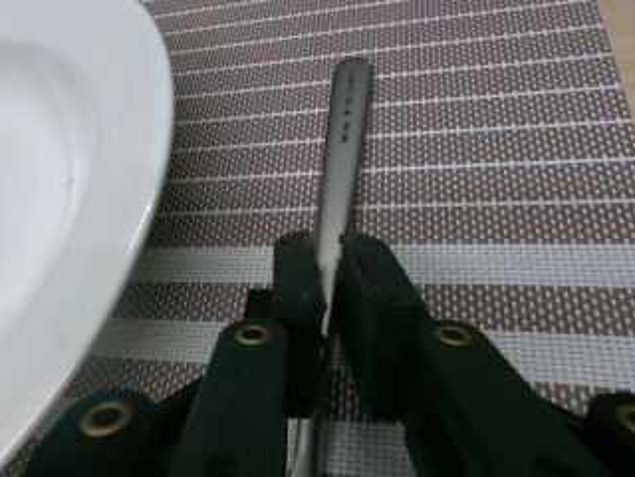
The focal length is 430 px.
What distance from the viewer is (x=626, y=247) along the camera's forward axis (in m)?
0.11

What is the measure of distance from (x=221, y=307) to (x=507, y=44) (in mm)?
123

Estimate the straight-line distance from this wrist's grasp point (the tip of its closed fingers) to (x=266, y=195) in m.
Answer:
0.03

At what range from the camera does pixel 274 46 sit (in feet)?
0.54

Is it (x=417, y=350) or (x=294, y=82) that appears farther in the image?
(x=294, y=82)

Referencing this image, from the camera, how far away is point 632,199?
0.373 ft

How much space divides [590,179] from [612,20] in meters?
0.06

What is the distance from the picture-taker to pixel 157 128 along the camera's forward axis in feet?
0.34

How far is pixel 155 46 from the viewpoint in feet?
0.39

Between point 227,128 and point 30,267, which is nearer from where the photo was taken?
point 30,267

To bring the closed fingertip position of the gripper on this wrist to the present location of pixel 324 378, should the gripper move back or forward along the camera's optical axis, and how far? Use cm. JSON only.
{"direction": "back", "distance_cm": 2.7}

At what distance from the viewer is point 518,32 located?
0.477 feet

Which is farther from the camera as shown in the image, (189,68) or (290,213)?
(189,68)

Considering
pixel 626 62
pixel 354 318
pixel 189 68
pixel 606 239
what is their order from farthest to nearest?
pixel 189 68 > pixel 626 62 > pixel 606 239 > pixel 354 318

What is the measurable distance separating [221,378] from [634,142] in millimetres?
125

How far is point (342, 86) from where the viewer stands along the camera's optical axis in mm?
133

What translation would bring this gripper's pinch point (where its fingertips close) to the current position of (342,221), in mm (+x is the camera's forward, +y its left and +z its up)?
(-14, -4, 10)

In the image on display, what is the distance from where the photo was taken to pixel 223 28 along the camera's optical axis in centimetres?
17.5

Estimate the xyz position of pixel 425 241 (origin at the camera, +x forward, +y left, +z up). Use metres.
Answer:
(0.118, -0.029, -0.001)

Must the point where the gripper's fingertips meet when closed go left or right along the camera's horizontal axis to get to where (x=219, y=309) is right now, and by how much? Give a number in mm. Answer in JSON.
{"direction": "left", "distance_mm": 29}

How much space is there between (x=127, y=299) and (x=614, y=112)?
0.15 m

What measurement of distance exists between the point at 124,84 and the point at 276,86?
54mm

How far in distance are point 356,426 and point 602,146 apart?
0.327 feet

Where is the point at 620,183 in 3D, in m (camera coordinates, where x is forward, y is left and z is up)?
(0.116, -0.078, 0.014)

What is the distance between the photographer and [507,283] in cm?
11.0

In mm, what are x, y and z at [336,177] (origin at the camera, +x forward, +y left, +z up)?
(116, -5, 16)

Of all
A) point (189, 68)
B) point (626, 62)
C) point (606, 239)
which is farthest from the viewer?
point (189, 68)
